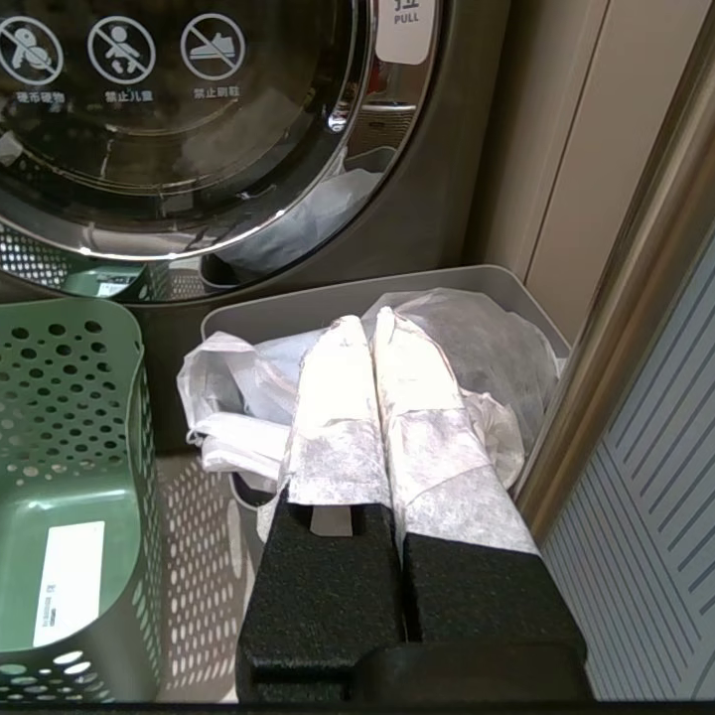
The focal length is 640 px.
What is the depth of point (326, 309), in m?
0.724
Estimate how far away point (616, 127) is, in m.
0.588
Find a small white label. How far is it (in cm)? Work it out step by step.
Position in the image: (73, 542)
Endpoints: (41, 580), (101, 587)
Size in pixels = sqrt((101 - 41)^2 + (587 - 580)^2) = 60 px
True size ≈ 7.6 cm
Distance = focal length * true size / size in pixels = 640 * 7.6 / 60 = 81.1 cm
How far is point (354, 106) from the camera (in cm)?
57.9
